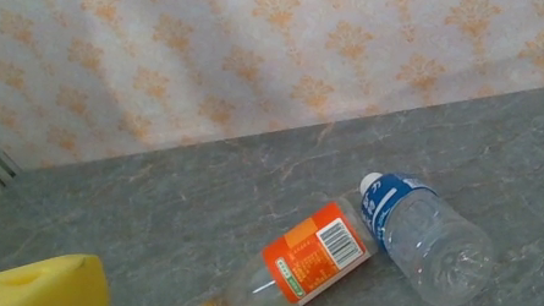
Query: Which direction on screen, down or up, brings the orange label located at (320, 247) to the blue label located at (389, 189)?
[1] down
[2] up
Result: [2] up
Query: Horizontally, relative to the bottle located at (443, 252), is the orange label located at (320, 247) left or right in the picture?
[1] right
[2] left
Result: [2] left
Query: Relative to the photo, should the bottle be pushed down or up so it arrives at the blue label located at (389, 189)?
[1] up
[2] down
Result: [1] up
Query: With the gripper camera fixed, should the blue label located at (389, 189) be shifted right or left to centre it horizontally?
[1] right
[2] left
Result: [2] left
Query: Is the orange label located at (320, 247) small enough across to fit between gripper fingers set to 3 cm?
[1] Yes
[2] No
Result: [2] No
